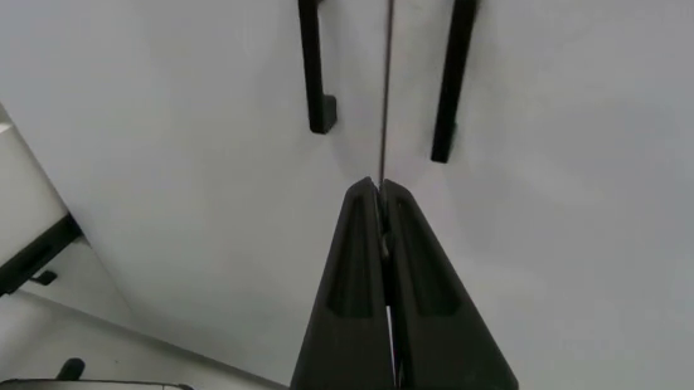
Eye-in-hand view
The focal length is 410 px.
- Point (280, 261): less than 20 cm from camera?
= no
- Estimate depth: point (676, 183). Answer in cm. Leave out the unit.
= 21.8
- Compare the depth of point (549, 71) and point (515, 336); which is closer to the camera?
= point (549, 71)
